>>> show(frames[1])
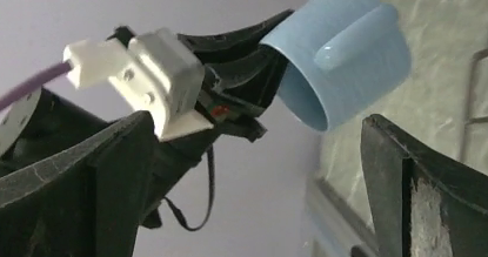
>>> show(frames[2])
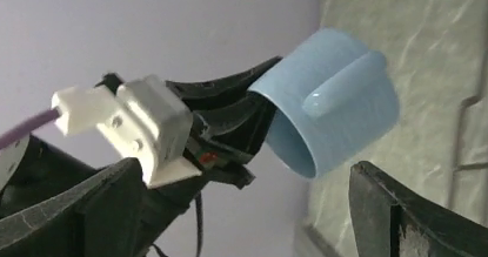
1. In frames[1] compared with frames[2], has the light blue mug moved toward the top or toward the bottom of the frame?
toward the top
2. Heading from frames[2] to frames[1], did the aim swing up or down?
down
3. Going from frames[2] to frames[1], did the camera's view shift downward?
yes
